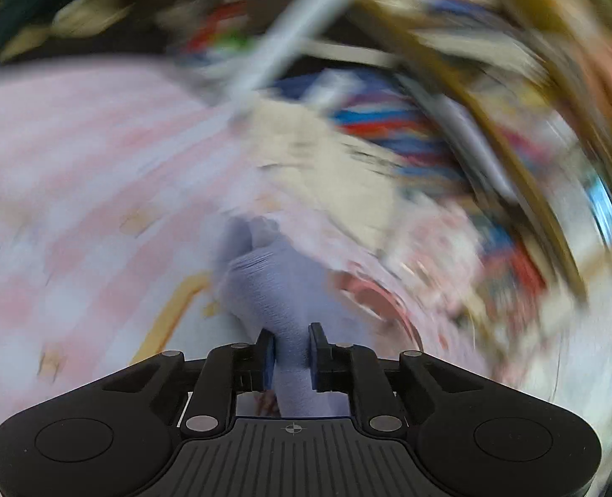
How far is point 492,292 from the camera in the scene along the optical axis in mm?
683

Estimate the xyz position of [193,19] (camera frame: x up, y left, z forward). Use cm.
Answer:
(43.8, 20.8, 45.1)

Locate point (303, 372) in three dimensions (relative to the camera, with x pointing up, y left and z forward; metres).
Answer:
(-0.052, 0.001, 0.124)

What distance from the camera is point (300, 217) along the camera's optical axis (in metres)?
0.394

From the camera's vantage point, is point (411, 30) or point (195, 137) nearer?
point (195, 137)

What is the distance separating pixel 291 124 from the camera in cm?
47.7

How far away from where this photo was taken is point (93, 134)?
225mm

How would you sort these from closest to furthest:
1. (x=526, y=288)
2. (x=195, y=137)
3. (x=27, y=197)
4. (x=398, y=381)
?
(x=398, y=381), (x=27, y=197), (x=195, y=137), (x=526, y=288)

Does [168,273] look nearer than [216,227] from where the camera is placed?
Yes

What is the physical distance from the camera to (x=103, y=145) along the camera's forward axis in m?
0.228

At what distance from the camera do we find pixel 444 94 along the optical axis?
1.605 ft

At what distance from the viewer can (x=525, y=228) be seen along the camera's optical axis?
0.609 m

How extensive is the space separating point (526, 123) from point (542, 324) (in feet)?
1.772

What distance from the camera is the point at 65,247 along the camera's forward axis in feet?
0.520

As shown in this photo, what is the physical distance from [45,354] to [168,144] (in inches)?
9.54

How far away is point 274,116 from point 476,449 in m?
0.497

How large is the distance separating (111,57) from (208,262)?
13.36 inches

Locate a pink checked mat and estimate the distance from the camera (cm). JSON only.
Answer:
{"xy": [63, 176], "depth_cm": 18.1}
